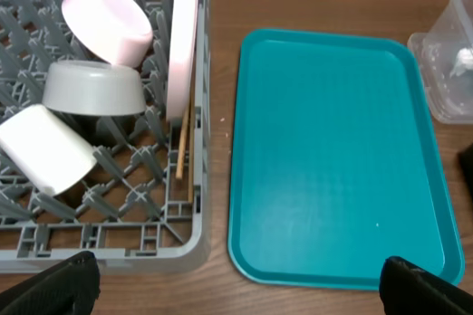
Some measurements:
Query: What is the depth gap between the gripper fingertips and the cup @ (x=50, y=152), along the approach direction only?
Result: 20.8 cm
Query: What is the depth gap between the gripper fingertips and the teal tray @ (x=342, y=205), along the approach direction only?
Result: 26.8 cm
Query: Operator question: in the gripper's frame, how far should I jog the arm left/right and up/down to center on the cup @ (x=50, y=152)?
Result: left by 19.8 cm / down by 5.1 cm
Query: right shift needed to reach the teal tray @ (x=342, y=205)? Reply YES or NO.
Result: YES
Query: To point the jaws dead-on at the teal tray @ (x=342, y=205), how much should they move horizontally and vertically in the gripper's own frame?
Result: right by 13.9 cm / down by 15.6 cm
